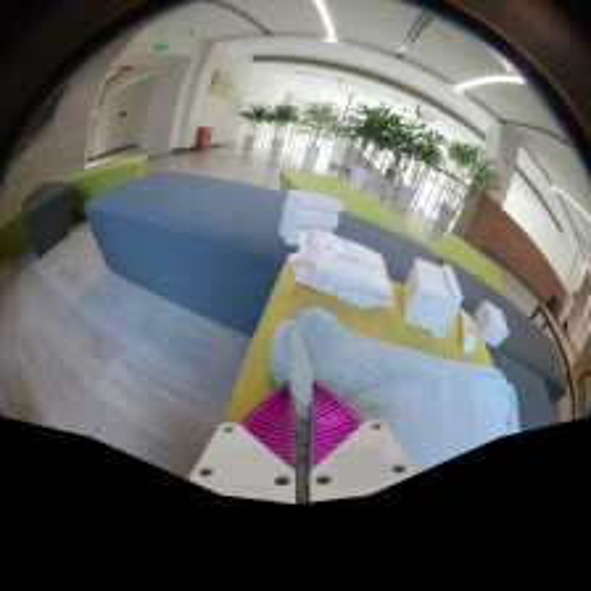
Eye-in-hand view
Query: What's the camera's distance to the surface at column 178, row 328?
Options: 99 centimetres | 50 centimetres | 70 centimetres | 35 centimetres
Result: 70 centimetres
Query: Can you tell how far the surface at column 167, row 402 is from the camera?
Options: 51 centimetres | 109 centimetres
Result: 51 centimetres
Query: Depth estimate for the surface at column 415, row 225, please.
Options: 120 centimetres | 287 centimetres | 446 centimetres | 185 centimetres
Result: 287 centimetres
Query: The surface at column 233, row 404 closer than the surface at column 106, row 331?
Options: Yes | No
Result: Yes
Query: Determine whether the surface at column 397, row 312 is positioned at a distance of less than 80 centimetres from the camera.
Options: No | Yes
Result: Yes
